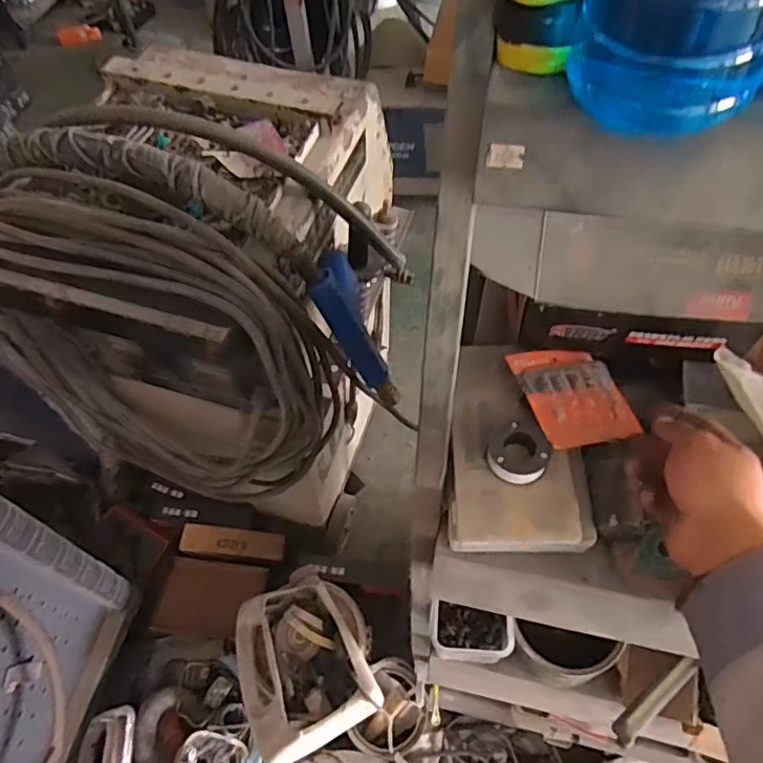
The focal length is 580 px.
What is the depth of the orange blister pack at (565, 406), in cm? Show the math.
Endpoints: (505, 356), (642, 430)
Real size ≈ 14.6 cm
Size in the image = sqrt((642 - 505)^2 + (430 - 356)^2) = 156 px
Distance from the camera = focal length * real size / size in the image = 580 * 14.6 / 156 = 54.3 cm
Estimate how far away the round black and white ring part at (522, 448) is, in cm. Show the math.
Endpoints: (485, 452), (551, 452)
Real size ≈ 5.8 cm
Size in the image = 551 - 485 = 66 px
Distance from the camera = focal length * real size / size in the image = 580 * 5.8 / 66 = 51.0 cm
